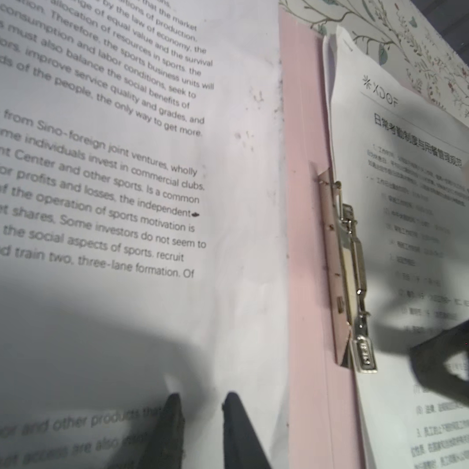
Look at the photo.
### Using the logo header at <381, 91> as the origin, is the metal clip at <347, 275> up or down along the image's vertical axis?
Down

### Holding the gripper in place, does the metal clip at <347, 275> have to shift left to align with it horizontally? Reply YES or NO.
YES

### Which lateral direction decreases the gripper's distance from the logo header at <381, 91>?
Right

